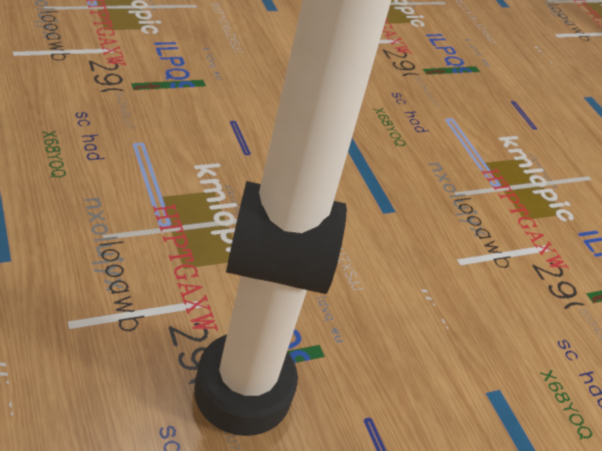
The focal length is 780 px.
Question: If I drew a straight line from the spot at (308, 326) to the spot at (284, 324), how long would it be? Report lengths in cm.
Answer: About 16.3 cm apart.

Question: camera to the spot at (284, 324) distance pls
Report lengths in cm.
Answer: Depth: 53.8 cm.

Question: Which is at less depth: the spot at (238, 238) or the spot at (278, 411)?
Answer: the spot at (238, 238)

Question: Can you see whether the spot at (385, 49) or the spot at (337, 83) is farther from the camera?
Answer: It would be the spot at (385, 49).

